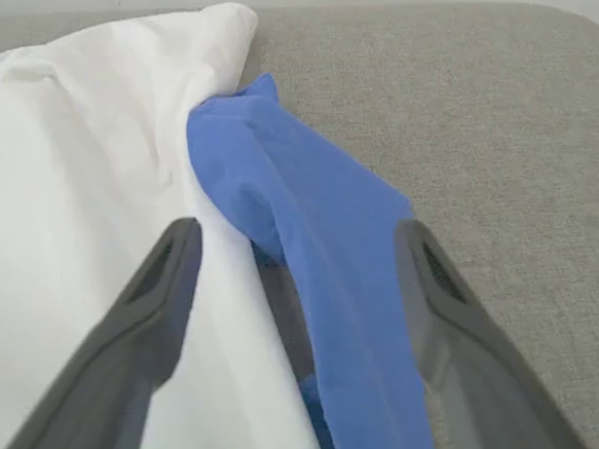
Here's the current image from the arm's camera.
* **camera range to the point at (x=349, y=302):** 181 mm
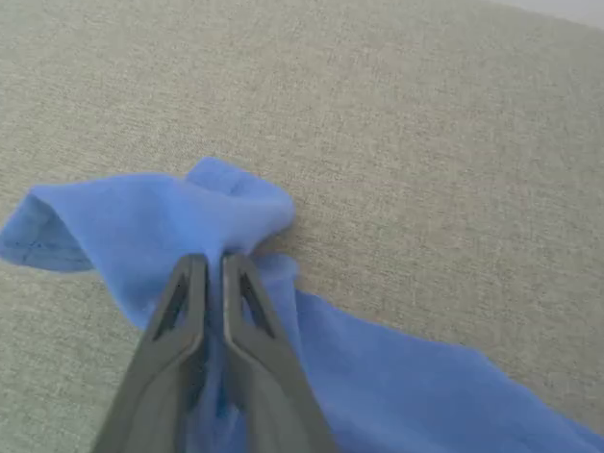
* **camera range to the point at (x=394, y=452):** 140 mm
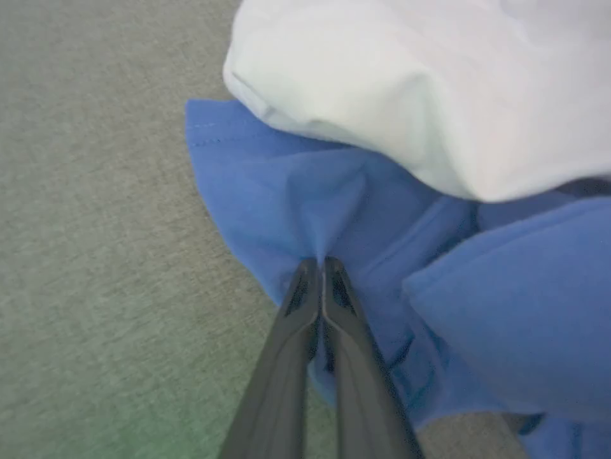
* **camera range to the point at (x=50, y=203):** 115 mm
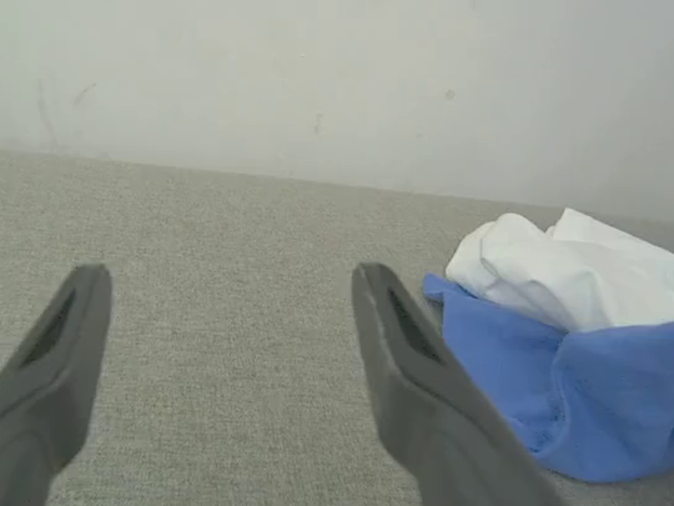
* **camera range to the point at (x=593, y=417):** 261 mm
